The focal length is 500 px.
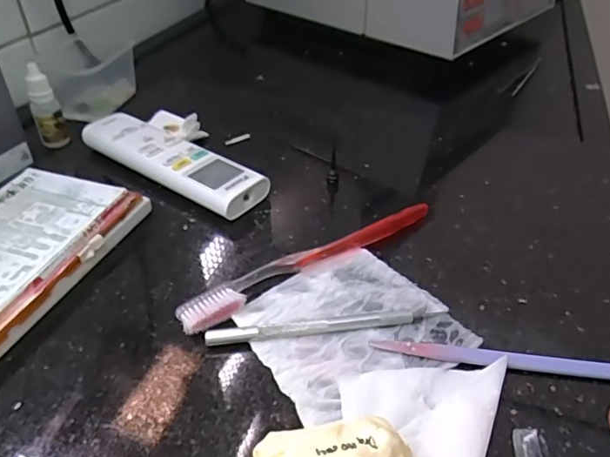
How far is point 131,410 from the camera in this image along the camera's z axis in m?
0.24

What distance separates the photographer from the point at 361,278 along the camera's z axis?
312mm

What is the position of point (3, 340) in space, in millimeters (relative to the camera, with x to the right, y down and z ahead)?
(-162, 60, 268)

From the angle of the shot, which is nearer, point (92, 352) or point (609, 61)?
point (92, 352)

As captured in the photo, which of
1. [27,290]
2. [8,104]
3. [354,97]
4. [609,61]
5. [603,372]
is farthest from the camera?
[609,61]

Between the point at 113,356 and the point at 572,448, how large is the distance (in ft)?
0.77

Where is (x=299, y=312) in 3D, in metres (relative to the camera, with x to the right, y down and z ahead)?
(-0.003, 0.049, 0.290)

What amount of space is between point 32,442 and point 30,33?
0.48 m

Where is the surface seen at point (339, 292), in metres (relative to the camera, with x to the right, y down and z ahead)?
(0.021, 0.039, 0.304)

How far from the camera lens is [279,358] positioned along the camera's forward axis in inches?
10.44

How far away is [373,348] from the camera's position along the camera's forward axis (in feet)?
0.88

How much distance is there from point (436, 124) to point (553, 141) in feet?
0.67

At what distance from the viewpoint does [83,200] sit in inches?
13.36

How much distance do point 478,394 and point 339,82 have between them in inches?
22.40

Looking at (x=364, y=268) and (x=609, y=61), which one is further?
(x=609, y=61)

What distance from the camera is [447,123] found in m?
0.64

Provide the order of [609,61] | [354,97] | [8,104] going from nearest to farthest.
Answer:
[8,104]
[354,97]
[609,61]

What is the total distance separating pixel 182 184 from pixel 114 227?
6.2 centimetres

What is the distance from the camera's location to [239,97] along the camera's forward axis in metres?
0.84

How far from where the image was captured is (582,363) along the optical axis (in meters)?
0.26

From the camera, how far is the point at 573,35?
98.2 cm

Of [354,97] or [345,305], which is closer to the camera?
[345,305]

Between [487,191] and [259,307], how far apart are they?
209 mm
